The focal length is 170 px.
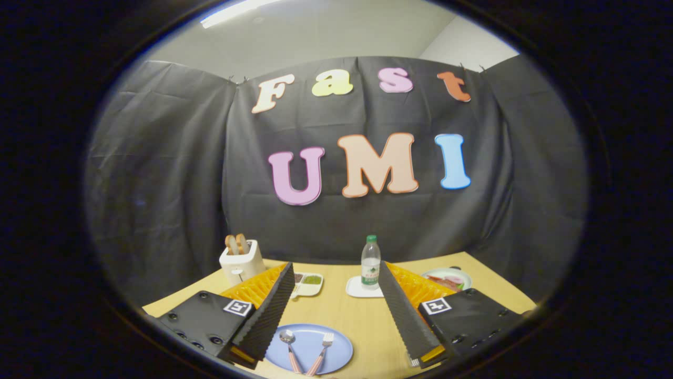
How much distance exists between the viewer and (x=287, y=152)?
28.92 inches

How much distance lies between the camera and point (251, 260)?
44.1 centimetres

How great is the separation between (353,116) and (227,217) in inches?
35.03

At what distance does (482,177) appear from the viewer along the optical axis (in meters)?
0.592

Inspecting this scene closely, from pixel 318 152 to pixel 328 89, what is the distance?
38.5cm

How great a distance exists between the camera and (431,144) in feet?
2.082

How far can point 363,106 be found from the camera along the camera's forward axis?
26.14 inches

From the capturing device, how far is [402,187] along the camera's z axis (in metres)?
0.672

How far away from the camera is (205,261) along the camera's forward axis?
689 millimetres

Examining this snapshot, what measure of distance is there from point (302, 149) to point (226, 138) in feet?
1.711

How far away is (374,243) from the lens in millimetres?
480

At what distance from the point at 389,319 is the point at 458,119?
3.083 ft

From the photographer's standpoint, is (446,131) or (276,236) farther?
(276,236)

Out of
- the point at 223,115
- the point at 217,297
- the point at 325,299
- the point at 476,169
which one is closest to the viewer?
the point at 217,297

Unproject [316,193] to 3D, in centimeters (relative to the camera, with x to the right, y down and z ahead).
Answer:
(-9.7, -1.2, 72.9)

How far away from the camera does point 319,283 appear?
52.4 cm

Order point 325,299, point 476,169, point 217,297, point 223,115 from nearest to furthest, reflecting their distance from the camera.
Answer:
point 217,297 < point 325,299 < point 476,169 < point 223,115

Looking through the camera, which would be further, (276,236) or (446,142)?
(276,236)

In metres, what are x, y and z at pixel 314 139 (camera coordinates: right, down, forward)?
(-0.111, -0.284, 0.712)

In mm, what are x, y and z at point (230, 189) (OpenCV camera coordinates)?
(-598, -45, 807)

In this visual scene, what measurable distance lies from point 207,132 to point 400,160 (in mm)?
1047

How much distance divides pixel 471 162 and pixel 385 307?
75.5 cm
